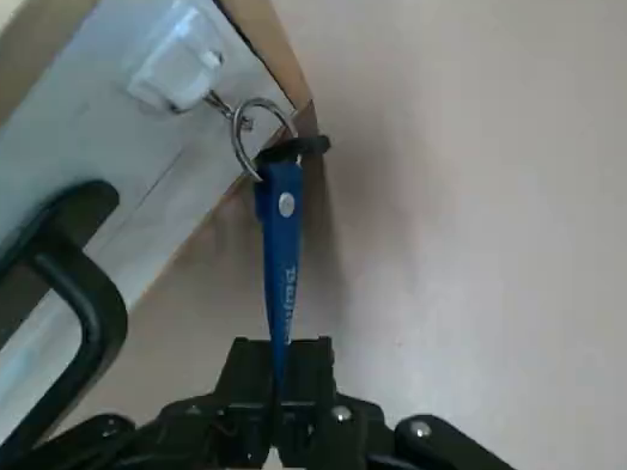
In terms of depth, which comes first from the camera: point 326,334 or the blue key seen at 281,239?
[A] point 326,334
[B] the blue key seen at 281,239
B
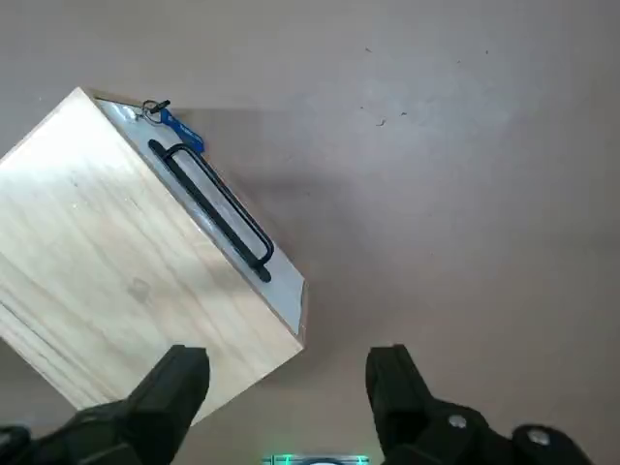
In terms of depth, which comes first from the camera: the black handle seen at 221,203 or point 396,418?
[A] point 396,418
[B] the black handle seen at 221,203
A
